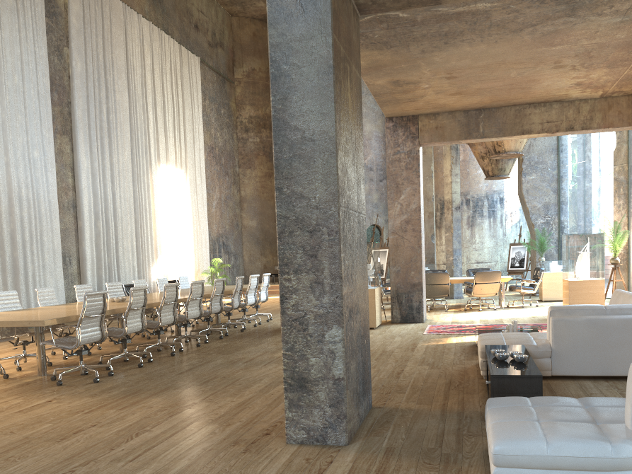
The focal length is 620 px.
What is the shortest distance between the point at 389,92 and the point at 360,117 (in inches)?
201

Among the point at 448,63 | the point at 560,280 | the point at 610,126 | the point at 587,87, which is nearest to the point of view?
the point at 448,63

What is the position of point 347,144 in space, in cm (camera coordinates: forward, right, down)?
(456, 22, -65)

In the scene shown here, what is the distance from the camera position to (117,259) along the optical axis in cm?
1693

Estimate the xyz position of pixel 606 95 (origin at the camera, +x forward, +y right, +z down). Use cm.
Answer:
(1085, 492, -238)

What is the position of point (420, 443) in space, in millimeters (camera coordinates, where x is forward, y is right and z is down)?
(4131, 713, 1409)

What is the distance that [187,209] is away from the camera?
21.5 m

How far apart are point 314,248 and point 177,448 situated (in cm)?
170

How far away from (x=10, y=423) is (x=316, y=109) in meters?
3.65

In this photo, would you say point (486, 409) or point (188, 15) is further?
point (188, 15)

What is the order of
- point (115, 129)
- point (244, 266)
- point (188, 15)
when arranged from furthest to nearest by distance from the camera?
point (244, 266)
point (188, 15)
point (115, 129)

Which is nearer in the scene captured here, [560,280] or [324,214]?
[324,214]

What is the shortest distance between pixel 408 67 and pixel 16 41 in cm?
928

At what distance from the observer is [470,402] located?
207 inches

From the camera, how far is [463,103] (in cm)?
1104

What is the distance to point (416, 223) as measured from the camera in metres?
11.7

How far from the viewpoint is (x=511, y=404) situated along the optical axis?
366 centimetres

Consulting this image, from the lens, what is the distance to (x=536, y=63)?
29.2 ft

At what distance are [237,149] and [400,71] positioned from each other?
18.7 m

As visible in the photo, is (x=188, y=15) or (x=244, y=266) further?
(x=244, y=266)

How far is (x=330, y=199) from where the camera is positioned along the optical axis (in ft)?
13.8

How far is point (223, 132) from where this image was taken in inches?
1009

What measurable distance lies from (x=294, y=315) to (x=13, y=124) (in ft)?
37.8
